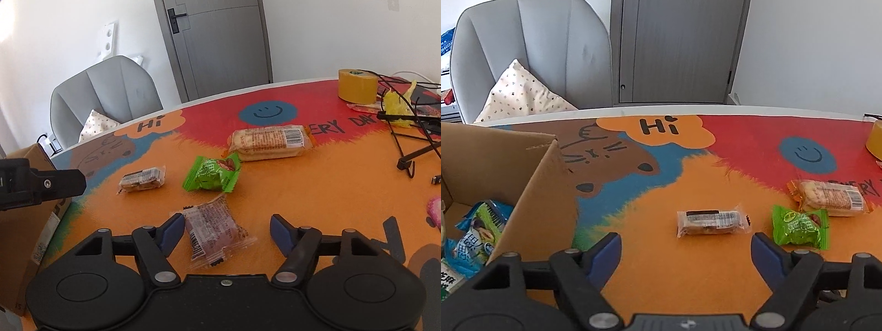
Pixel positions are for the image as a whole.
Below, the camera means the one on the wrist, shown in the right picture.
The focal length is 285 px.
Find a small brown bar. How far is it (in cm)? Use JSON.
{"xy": [711, 223], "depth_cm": 24.7}
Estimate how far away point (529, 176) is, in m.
0.193
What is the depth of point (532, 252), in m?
0.137
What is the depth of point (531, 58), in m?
0.665
